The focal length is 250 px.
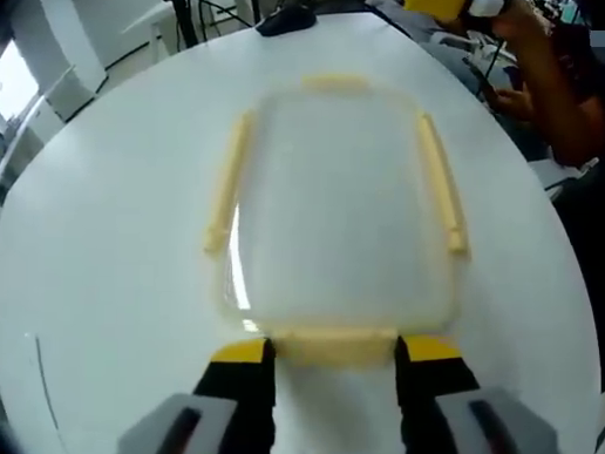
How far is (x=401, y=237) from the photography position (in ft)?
0.46

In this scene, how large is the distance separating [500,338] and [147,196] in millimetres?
282

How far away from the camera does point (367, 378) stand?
0.11 metres

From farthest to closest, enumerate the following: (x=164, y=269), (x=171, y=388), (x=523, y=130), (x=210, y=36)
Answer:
(x=210, y=36) > (x=523, y=130) > (x=164, y=269) > (x=171, y=388)

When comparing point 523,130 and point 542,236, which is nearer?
point 542,236

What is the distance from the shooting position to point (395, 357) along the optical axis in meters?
0.10

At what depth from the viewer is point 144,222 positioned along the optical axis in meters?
0.17

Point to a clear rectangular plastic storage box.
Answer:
[338,221]

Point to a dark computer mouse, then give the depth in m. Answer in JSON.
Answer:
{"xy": [285, 20], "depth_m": 0.277}

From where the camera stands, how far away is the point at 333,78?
216mm

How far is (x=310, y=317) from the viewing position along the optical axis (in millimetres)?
128

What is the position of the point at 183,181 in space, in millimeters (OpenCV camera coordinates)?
(-97, -36, 181)

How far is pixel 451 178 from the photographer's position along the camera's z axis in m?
0.15

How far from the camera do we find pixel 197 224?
16.2 centimetres

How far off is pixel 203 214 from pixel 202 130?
0.09 metres

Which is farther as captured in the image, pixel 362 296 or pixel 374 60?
pixel 374 60

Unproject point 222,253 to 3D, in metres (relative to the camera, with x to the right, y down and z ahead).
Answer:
(-0.051, 0.017, 0.149)

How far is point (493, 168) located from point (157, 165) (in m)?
0.29

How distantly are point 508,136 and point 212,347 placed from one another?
30.0 cm
